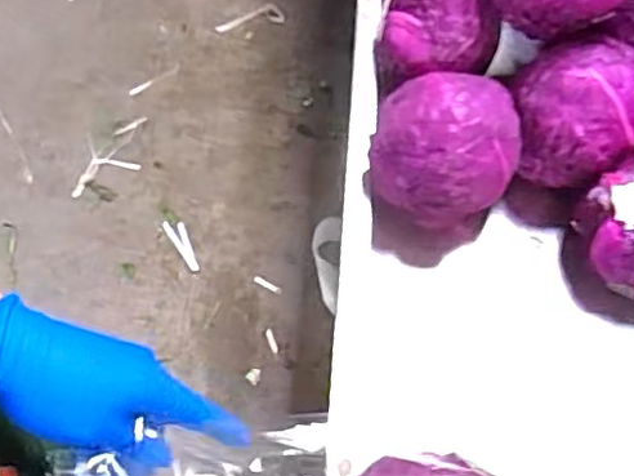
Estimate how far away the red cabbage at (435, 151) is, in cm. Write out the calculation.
Edge pixels: (444, 72), (444, 230)
True span ≈ 12.4 cm
Span in pixels = 230 - 72 = 158 px
Focal length ≈ 750 px
Distance = focal length · true span / span in pixels = 750 · 12.4 / 158 = 58.9 cm
